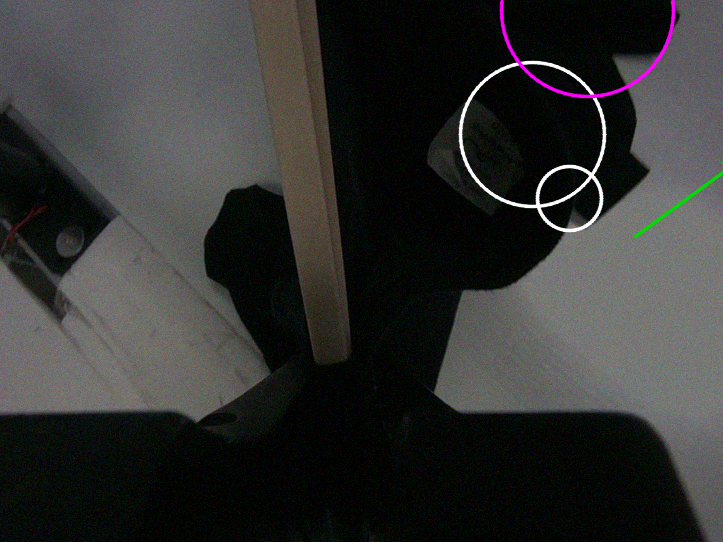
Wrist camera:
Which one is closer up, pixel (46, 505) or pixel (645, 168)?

pixel (46, 505)

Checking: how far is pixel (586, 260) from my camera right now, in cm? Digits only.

31.1

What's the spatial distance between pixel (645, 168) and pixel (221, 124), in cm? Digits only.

34.2

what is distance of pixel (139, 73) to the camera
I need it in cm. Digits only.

43.5

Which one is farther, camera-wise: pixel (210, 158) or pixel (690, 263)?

pixel (210, 158)

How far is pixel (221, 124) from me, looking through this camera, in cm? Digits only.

40.1

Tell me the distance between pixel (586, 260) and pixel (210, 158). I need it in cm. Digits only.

31.9

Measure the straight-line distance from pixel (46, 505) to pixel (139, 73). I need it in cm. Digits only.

49.8

